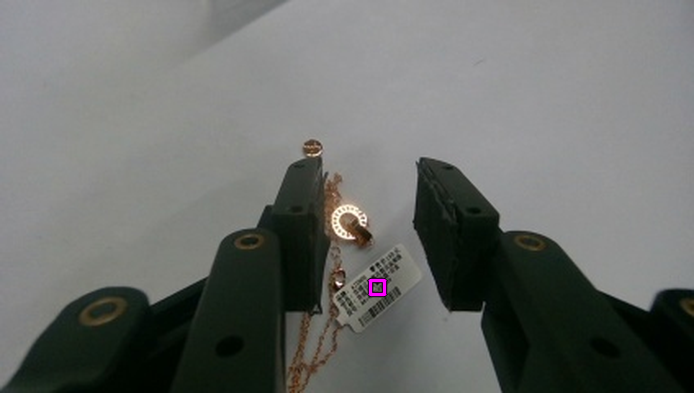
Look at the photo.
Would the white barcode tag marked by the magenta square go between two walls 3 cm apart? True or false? True.
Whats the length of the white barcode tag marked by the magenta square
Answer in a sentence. It measures roughly 3.3 cm.
